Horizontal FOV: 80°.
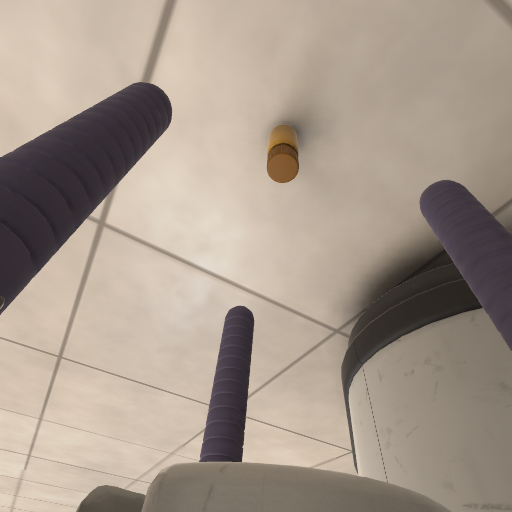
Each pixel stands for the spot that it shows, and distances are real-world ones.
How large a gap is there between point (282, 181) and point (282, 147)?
0.84 inches

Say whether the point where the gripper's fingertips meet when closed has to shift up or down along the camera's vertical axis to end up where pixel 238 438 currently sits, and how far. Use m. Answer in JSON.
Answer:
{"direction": "down", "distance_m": 0.090}

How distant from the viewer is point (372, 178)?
256 millimetres

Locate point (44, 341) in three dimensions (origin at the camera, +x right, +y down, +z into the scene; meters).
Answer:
(-0.314, 0.127, 0.454)

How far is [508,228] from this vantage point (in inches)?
10.96

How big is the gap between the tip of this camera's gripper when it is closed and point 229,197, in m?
0.146

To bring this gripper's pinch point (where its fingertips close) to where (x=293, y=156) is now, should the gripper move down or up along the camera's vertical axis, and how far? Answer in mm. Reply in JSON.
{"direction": "up", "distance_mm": 46}

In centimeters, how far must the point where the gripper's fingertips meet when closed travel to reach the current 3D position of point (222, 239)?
17.5

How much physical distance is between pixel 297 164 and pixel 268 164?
0.018 m

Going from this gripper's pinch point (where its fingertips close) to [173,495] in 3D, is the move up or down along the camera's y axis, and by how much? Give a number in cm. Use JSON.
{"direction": "down", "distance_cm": 4.5}

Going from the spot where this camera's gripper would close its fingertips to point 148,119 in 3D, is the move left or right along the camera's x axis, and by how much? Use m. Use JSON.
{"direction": "left", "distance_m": 0.040}

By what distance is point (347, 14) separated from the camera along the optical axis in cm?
18.9

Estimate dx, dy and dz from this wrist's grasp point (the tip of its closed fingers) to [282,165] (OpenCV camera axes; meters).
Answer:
(0.007, -0.041, 0.056)

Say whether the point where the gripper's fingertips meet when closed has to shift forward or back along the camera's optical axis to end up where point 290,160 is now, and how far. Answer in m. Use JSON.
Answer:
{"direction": "forward", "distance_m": 0.054}

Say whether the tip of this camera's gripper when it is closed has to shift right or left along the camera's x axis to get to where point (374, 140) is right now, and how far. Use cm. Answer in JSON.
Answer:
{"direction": "right", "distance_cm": 8.2}

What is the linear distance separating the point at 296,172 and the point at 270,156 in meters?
0.020

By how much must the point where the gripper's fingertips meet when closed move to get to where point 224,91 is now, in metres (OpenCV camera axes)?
(-0.032, -0.102, 0.082)

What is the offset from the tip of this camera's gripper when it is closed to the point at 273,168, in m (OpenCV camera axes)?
(0.002, -0.040, 0.058)

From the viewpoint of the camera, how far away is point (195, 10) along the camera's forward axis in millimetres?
193

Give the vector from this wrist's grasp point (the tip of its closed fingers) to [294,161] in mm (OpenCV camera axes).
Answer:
(15, -43, 54)
